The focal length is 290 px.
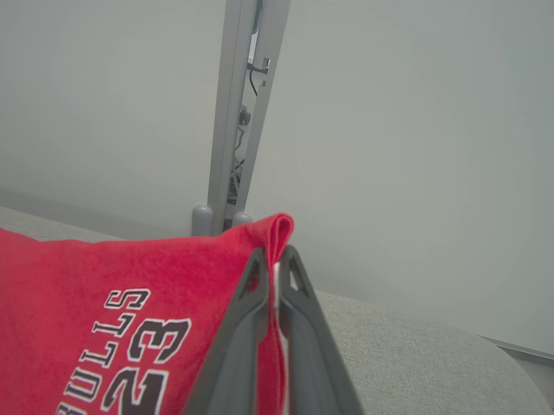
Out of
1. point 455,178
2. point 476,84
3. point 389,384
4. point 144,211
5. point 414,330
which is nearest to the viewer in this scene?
point 389,384

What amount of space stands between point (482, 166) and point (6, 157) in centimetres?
79.7

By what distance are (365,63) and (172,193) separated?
374 millimetres

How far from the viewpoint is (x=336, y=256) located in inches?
22.80

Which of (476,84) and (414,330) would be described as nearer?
(414,330)

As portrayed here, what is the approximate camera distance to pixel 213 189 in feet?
1.689

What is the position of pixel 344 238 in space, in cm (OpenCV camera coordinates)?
(12.8, 6.0, 55.0)

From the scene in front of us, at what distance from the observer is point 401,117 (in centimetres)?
40.3

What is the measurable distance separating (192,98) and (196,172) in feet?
0.415

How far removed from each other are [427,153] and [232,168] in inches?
12.04

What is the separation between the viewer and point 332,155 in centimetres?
45.0

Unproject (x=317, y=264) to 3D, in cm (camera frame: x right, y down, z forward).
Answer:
(8.3, 12.0, 59.9)

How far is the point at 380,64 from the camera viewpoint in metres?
0.367

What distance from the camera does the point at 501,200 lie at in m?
0.460

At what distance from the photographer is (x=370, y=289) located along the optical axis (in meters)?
0.633

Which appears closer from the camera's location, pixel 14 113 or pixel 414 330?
pixel 414 330

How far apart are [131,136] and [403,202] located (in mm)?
458

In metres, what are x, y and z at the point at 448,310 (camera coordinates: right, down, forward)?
(0.389, 0.236, 0.654)

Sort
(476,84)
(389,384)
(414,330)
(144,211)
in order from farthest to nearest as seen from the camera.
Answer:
1. (144,211)
2. (476,84)
3. (414,330)
4. (389,384)

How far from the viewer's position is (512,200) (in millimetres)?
456

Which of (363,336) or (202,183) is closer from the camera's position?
(363,336)

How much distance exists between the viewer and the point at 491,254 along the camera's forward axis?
530 millimetres

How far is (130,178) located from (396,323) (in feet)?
1.528
